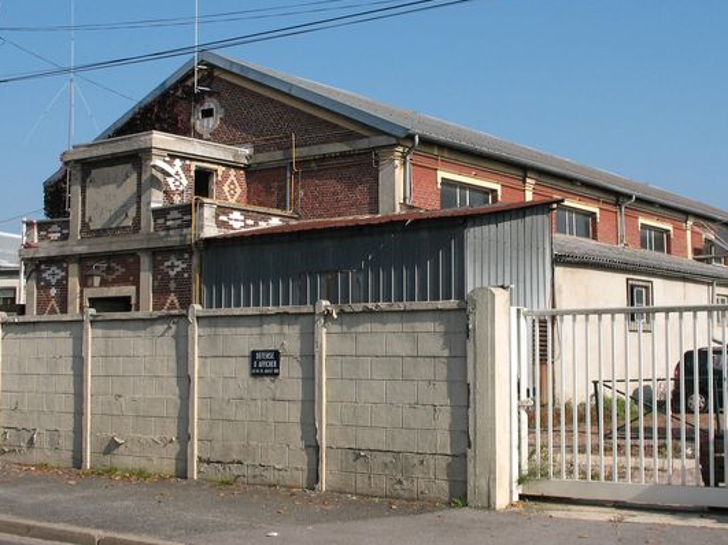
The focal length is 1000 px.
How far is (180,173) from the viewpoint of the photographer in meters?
25.2

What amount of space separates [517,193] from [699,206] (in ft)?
64.5

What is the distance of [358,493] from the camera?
11797mm

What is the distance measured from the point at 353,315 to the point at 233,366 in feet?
6.66

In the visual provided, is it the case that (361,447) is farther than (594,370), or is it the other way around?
(594,370)

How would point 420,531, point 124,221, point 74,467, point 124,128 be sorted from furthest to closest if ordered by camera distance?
1. point 124,128
2. point 124,221
3. point 74,467
4. point 420,531

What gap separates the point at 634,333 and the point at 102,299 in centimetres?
1324

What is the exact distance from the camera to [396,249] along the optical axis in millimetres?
20065

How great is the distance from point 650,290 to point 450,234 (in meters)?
9.74

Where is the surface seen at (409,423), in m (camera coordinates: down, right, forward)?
(1.72, 0.52, 11.41)

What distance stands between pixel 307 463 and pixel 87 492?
290 cm

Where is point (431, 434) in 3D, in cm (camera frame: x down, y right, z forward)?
(182, 75, 1121)

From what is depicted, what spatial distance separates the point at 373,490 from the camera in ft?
38.2

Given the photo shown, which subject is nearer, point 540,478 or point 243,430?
point 540,478

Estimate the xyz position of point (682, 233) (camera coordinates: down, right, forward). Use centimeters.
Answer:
(-145, 1183, 3690)

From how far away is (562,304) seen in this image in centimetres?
2286

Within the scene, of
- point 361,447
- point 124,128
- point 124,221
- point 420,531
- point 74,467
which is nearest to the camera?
point 420,531

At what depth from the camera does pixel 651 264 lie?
1040 inches

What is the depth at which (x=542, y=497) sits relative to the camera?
11.0m

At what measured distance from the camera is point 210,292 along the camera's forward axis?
901 inches

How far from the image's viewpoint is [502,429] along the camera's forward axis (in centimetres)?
1073

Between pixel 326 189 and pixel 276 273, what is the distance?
4134 millimetres

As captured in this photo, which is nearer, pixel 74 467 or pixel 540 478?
pixel 540 478
